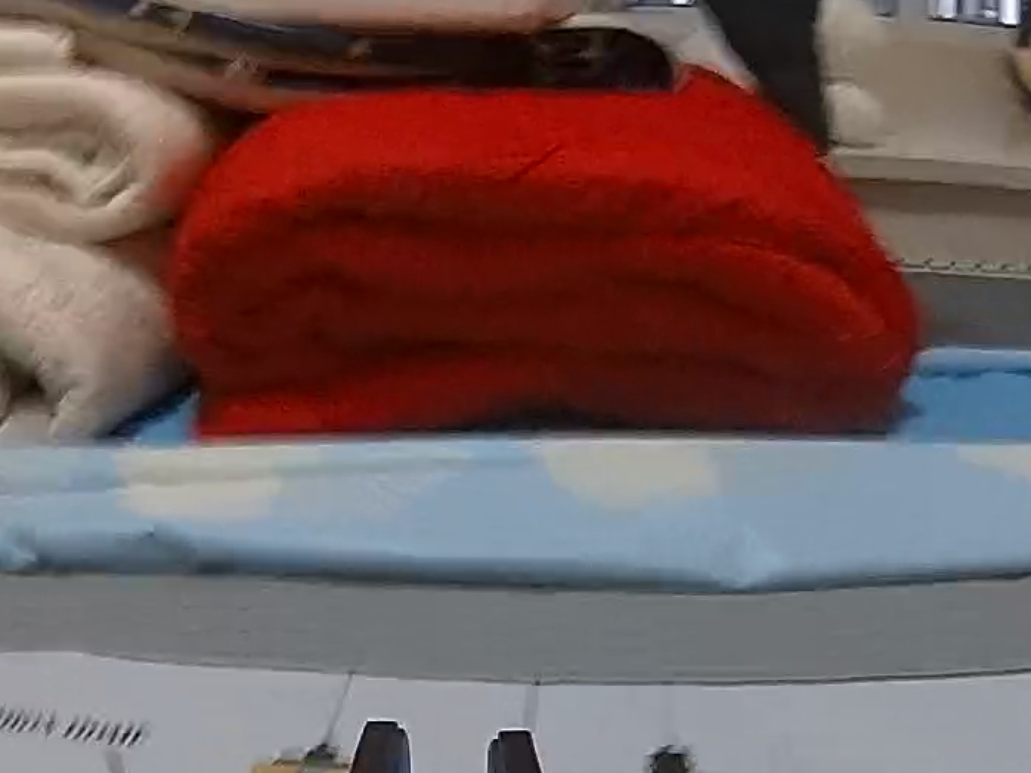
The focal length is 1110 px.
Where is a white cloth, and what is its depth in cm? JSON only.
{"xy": [46, 147], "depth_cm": 84.6}
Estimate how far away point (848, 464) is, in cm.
73.2
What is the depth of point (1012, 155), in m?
1.22
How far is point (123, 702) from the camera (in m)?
0.56
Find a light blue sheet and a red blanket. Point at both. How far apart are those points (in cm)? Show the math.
Light blue sheet: pixel (662, 513), depth ~ 69.8 cm
Red blanket: pixel (390, 260), depth ~ 78.2 cm
Gap across the image ~ 25.3 cm
Depth gap = 78.2 - 69.8 = 8.4 cm
Distance = sqrt(gap across the image**2 + depth gap**2) = sqrt(25.3**2 + 8.4**2) = 26.7 cm
